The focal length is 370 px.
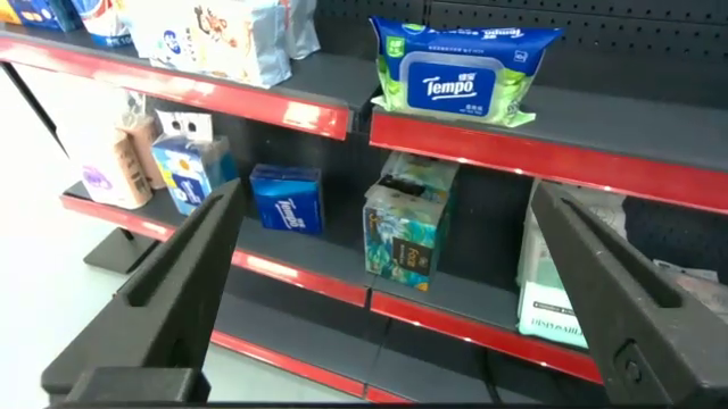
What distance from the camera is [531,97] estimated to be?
499 mm

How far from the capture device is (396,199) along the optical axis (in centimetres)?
66.0

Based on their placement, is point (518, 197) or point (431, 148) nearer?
point (431, 148)

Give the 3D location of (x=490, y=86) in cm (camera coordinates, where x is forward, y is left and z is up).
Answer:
(41.4, -14.2, 13.4)

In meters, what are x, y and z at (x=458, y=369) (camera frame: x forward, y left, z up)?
(1.016, -0.262, -0.440)

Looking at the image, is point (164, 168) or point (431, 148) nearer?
point (431, 148)

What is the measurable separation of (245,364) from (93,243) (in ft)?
4.485

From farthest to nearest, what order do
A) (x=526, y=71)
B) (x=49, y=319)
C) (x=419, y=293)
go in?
(x=49, y=319) > (x=419, y=293) > (x=526, y=71)

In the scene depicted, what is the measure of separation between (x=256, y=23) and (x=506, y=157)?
35.0 cm

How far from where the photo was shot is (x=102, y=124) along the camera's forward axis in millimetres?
963

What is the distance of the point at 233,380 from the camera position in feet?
4.191

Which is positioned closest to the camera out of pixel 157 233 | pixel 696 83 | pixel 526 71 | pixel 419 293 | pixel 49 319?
pixel 526 71

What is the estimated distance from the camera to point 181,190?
3.047 ft

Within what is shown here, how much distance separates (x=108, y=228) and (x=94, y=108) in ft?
4.718

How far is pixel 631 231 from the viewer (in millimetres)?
788

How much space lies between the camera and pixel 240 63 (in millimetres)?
513

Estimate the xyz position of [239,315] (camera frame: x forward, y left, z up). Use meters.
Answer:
(1.180, 0.387, -0.339)

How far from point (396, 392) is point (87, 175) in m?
1.023

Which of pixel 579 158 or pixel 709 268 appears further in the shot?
pixel 709 268

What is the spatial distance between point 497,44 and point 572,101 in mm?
168

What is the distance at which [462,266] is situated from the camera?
803 mm

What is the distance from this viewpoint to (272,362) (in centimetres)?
113.8

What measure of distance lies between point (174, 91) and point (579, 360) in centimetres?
81.2
